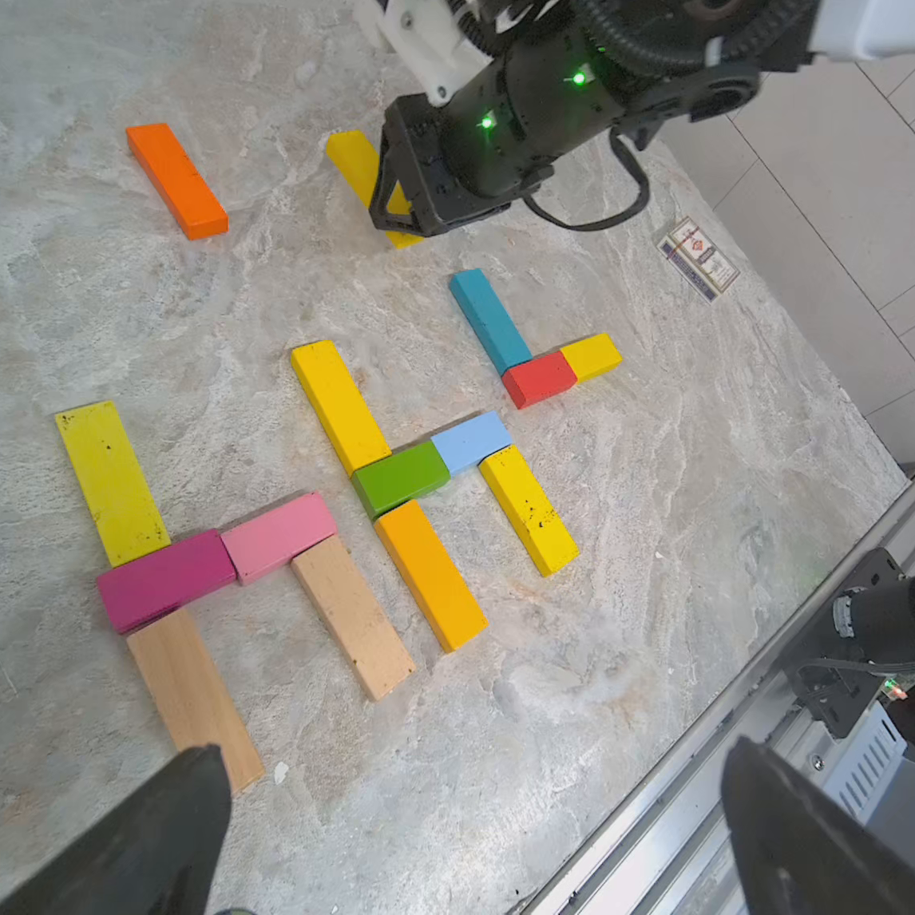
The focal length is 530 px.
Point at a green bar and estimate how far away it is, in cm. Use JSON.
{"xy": [407, 473], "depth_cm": 35.4}
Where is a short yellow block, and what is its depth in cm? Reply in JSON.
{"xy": [519, 493], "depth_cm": 38.2}
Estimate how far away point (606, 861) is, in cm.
31.5
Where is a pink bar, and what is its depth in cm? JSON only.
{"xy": [184, 570], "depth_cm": 28.2}
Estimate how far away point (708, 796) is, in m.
0.35
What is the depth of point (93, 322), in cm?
31.9
